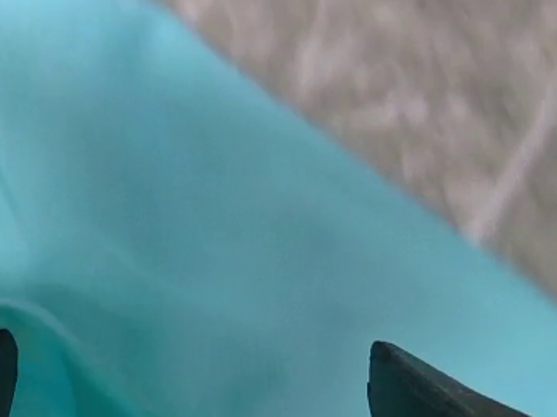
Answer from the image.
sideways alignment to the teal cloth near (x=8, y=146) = 52 millimeters left.
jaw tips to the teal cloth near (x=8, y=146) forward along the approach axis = 54 millimeters.
